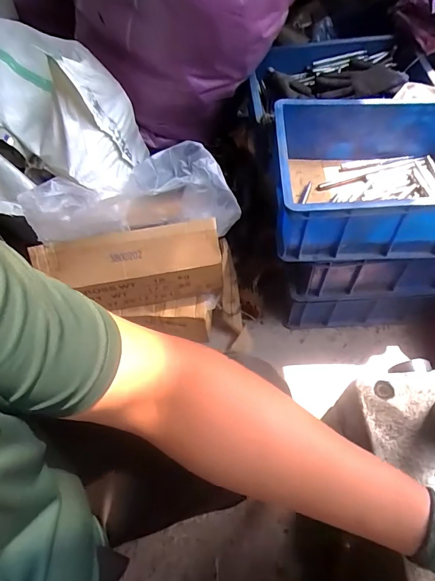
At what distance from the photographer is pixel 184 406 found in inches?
14.17

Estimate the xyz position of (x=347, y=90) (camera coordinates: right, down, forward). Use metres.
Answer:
(0.300, -0.462, 0.954)

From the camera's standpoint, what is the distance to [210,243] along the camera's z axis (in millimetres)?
826

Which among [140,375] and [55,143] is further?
[55,143]

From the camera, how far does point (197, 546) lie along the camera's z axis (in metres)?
0.773

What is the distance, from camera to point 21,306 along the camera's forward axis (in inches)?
10.63

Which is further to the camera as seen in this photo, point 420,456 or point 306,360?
point 306,360

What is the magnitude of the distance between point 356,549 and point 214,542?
256 millimetres

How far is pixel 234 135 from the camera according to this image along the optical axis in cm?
107.8

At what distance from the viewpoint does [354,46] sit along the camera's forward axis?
3.211ft

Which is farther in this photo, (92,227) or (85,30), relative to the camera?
(85,30)

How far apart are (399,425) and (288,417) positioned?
0.579 feet

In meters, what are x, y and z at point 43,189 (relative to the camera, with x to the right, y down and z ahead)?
(-0.328, -0.190, 0.779)

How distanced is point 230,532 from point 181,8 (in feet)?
3.203

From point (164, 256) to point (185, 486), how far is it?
1.532ft

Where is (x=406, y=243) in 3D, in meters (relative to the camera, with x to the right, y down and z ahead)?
(0.336, -0.083, 0.734)

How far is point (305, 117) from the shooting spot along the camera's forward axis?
823 mm

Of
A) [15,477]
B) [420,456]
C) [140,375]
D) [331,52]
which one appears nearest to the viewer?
[15,477]

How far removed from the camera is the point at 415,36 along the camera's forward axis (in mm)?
924

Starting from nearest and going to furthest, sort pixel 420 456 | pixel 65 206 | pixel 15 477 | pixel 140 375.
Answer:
pixel 15 477 → pixel 140 375 → pixel 420 456 → pixel 65 206

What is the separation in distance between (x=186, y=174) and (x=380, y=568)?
2.486 feet

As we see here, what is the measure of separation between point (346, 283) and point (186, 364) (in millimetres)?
586

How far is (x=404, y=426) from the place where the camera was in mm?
455
